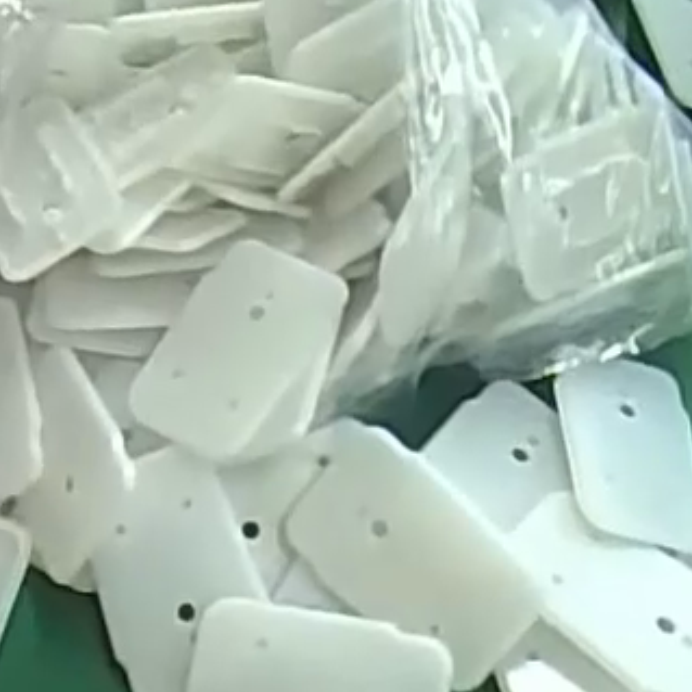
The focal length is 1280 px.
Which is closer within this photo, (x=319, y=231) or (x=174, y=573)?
(x=174, y=573)

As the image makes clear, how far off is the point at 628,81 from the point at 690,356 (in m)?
0.088

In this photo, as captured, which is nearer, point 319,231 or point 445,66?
point 445,66

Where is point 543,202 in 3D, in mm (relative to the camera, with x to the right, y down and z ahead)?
(57, -42, 378)

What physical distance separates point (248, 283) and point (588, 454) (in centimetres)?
11.3

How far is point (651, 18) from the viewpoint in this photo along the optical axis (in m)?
0.495

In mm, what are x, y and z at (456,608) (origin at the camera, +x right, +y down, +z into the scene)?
(30, 71, 356)

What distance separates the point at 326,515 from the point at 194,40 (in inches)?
6.16

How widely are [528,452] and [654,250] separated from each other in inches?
2.84

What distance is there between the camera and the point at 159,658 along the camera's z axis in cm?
35.6

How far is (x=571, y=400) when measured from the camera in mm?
397

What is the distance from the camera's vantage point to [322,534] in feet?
1.214

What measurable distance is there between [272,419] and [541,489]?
0.080 metres

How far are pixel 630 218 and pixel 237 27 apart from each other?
134 millimetres

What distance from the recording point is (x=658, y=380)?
0.409 m

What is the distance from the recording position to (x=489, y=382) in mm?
401

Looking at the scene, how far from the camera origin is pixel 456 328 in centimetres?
39.4

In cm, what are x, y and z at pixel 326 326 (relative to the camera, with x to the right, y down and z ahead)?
(-0.6, -0.6, 37.9)

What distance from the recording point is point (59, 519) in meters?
0.369

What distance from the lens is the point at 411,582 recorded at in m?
0.360
